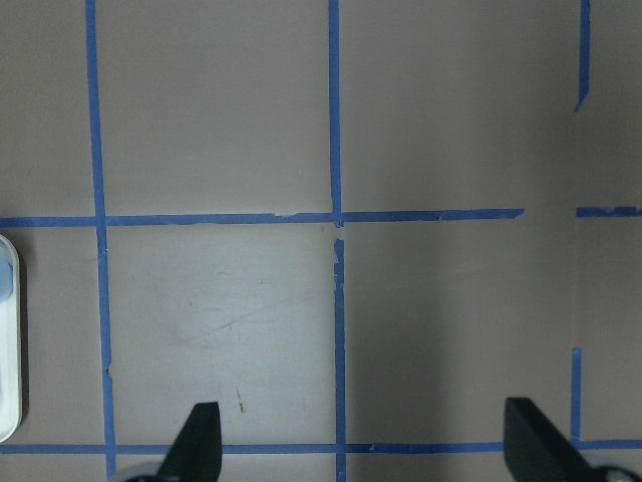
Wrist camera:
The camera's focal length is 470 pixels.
> Where along the depth axis is point column 290, row 464, counting from the camera in cm? Round it. Say it as you would aloud.
Forty-eight centimetres.
> distance camera point column 123, row 325
(Unit: cm) Round it. Say it as you would aloud.
Forty-eight centimetres.
> Tell me how far into the scene point column 80, row 283 sits, measured from the camera. (Unit: cm) Round it. Say it as you would aloud.
Forty-seven centimetres.
> What's the distance from my viewpoint to point column 520, row 71 in cm? Round it. Say it as you would aloud.
Forty-five centimetres.
> Point column 465, row 41 — depth in cm? Round it. Say it as you would aloud.
Forty-five centimetres.
